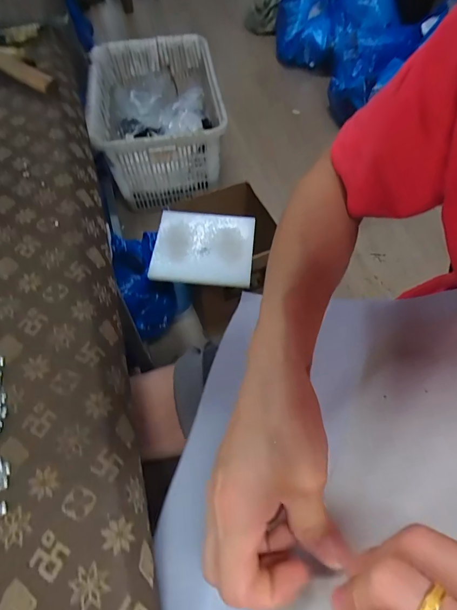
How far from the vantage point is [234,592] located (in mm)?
188

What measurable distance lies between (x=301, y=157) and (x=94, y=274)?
1.65 metres

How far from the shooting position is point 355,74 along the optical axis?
4.874ft

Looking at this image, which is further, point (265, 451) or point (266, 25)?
point (266, 25)

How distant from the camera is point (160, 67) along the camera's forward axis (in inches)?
56.72

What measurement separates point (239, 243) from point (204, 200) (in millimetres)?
208

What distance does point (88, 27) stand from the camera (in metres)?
1.90

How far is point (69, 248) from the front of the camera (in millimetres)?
369

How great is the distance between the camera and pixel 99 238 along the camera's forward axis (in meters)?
0.41

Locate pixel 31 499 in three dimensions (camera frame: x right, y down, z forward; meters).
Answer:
(-0.143, 0.141, 0.257)

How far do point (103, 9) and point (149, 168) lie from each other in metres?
1.47

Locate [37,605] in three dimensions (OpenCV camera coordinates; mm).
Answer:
(-122, 192, 226)

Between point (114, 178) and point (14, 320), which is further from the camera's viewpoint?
point (114, 178)

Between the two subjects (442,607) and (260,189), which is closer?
(442,607)

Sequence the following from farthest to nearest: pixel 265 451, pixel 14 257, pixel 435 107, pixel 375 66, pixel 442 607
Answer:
pixel 375 66 → pixel 14 257 → pixel 435 107 → pixel 265 451 → pixel 442 607

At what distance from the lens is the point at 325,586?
7.84 inches

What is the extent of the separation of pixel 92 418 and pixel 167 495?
0.441 feet

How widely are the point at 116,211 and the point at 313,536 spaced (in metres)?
1.25

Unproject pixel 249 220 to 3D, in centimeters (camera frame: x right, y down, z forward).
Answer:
(5.4, -21.3, 89.3)

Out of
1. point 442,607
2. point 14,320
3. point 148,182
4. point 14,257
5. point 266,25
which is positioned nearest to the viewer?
point 442,607

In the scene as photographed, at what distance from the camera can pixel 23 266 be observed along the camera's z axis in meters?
0.36

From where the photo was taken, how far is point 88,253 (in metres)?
0.38

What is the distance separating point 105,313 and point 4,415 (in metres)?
0.12
